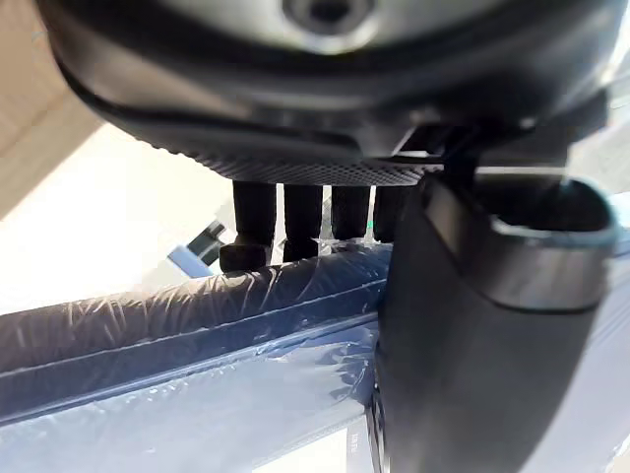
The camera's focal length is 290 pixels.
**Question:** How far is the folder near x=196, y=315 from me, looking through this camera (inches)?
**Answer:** 2.9 inches.

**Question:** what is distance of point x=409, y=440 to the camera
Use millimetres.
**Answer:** 70 millimetres.

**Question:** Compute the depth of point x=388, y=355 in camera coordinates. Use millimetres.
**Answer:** 72 millimetres.

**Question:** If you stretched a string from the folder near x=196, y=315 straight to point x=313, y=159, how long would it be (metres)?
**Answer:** 0.049 metres.

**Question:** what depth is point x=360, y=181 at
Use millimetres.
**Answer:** 78 millimetres.

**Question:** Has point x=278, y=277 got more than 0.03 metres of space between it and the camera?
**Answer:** Yes.

